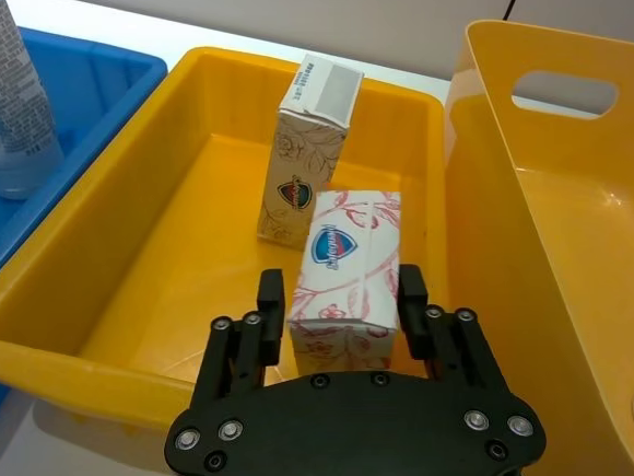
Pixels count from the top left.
Query: Estimate the distance between the camera and pixel <109, 422>. Report lengths in mm.
Result: That's 202 millimeters.
Query: So how far away from us is the carton at <347, 275> in this picture in mm?
Result: The depth is 149 millimeters.
Query: what depth is pixel <527, 243> at
Report lengths in mm.
Result: Its depth is about 153 millimeters.
Query: What's farther from the viewpoint: pixel <539, 363> or pixel <348, 374>?
Result: I think pixel <539, 363>.
